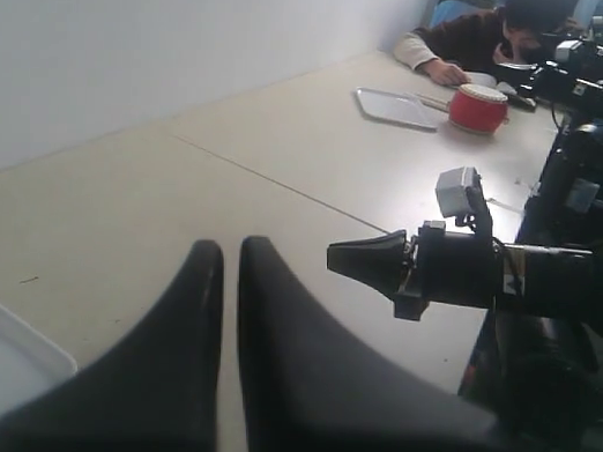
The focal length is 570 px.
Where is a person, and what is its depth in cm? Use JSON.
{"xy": [488, 30], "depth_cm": 177.0}
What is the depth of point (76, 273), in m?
0.71
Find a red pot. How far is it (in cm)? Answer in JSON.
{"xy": [476, 109], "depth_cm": 137.6}
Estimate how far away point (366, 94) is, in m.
1.54
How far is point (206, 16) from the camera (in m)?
1.10
